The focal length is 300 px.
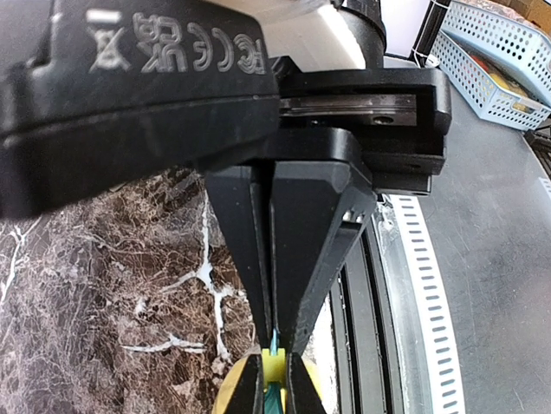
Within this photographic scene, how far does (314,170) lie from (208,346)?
0.656 feet

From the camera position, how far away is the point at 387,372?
0.723ft

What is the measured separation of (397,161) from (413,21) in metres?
0.604

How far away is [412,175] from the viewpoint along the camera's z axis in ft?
0.348

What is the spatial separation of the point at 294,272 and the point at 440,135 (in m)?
0.060

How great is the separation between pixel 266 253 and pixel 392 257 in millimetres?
228

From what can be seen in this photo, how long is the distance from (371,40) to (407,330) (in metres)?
0.244

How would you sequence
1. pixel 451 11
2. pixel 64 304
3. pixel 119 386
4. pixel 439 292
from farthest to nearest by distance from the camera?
1. pixel 451 11
2. pixel 439 292
3. pixel 64 304
4. pixel 119 386

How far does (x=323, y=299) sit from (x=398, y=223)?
223 mm

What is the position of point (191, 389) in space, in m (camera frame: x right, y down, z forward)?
(-0.066, 0.143, 0.198)

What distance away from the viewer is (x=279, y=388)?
0.280 feet

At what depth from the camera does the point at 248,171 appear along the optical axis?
86 millimetres

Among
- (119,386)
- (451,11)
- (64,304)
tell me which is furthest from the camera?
(451,11)

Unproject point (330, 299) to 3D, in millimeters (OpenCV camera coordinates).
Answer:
(50, 83, 257)

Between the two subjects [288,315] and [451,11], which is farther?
[451,11]

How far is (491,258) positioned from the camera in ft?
0.965

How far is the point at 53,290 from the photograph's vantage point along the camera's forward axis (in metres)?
0.222

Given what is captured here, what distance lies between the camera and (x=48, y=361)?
18.4cm

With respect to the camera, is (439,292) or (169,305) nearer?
(169,305)

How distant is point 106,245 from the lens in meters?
0.258

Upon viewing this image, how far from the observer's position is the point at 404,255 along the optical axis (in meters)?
0.286

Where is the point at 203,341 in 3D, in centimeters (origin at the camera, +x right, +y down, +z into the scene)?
(-5.9, 11.0, 22.2)

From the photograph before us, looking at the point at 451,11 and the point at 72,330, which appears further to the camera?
the point at 451,11
